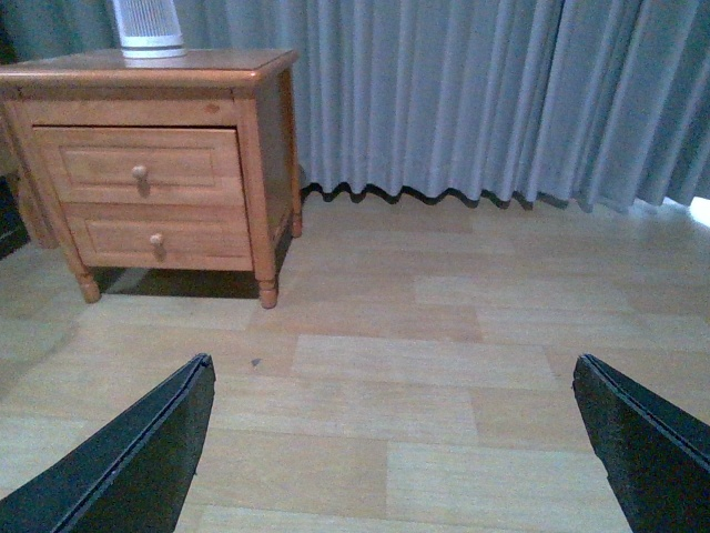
Give the depth of the surface at [250, 422] relative to the camera. (in millimeters) Answer: 741mm.
Is the surface at [362, 78] out past 2400mm from the camera? Answer: No.
Which sits closer to the camera, the surface at [271, 299] or the surface at [285, 438], in this frame? Answer: The surface at [285, 438].
How much distance lies between the surface at [362, 78] and the surface at [671, 368], point to point? (in millimeters) Answer: 1041mm.
What's the camera depth reading for the surface at [671, 368]? (in millimeters) Answer: 848mm.
The surface at [271, 408] — depth? (in millimeters) Answer: 770mm.
What's the depth of the surface at [101, 370] in this frame? (in millimeters) Answer: 842mm.
